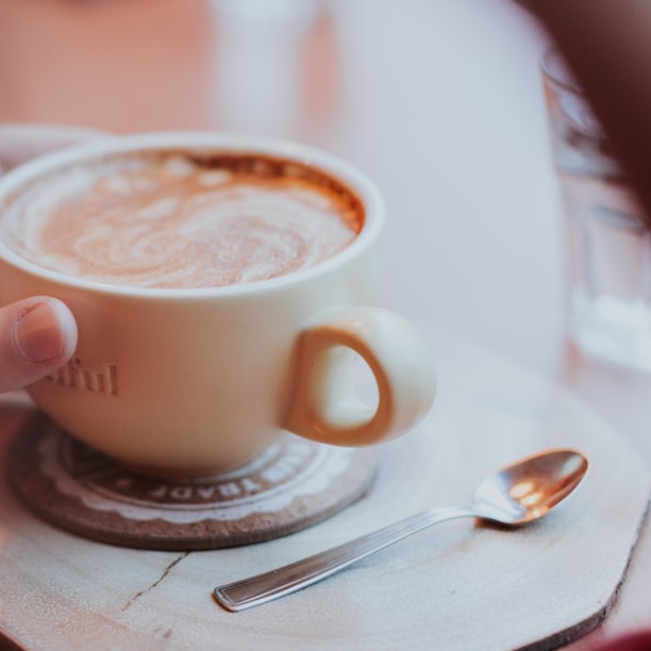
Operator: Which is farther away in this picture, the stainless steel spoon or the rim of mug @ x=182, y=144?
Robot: the rim of mug
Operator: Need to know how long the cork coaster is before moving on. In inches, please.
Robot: 3.7 inches
